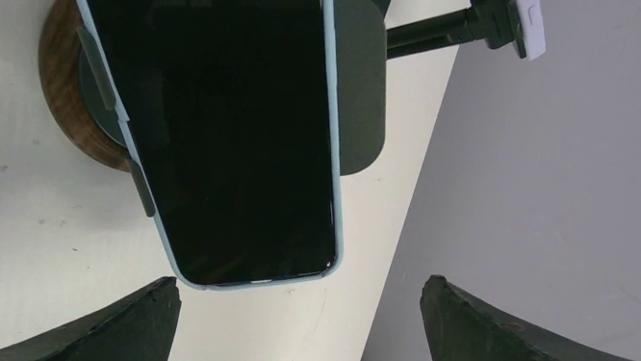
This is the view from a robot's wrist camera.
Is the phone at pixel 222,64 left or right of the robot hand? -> left
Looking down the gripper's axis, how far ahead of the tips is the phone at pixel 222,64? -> around 4.9 cm
